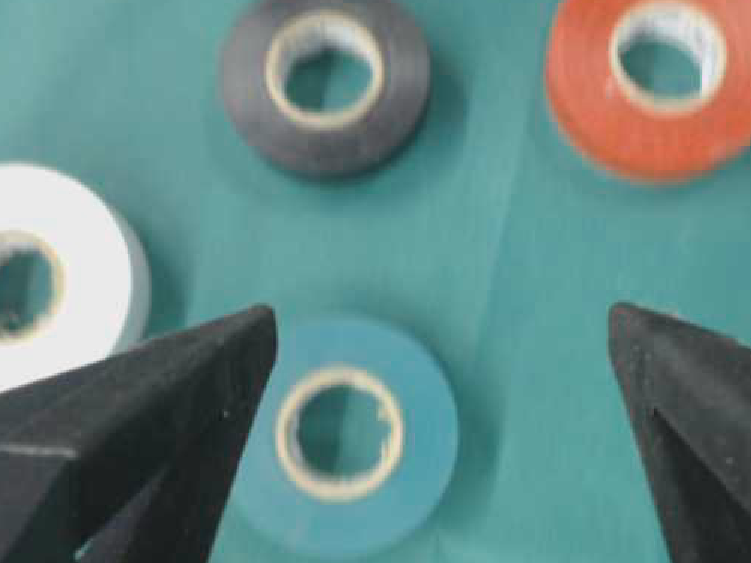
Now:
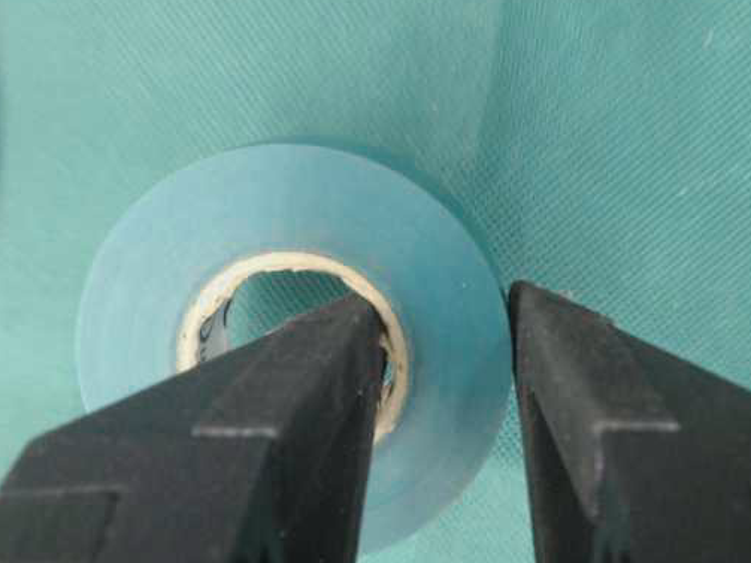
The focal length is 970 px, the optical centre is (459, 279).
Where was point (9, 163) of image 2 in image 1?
[187, 308]
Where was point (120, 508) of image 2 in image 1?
on the gripper
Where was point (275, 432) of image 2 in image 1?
on the gripper
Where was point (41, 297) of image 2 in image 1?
hidden
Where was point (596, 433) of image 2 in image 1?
on the gripper
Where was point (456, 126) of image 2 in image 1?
[465, 300]
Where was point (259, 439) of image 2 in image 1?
on the gripper
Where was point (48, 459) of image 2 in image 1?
on the gripper
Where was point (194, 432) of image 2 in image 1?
on the gripper
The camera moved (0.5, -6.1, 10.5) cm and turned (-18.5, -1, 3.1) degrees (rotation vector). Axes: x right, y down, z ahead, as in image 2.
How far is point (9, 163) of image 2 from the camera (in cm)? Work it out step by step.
Match in image 1: (187, 308)
Lens distortion: small
Without the rotation = (187, 308) rotated by (18.5, 1, -3.1) degrees = (188, 2)
Parallax in x = 188 − 9 = 179 px
Pixels from centre = 188 − 459 = -271 px
Depth = (focal length × move right − pixels from centre × move ahead) ÷ parallax = (970 × 0.5 − (-271) × 10.5) ÷ 179 = (485 − (-2845.5)) ÷ 179 = 3330.5 ÷ 179 = 18.6 cm
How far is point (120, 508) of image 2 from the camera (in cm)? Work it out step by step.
Match in image 1: it moves with the camera, so can't triangulate
Depth ≈ 7.9 cm
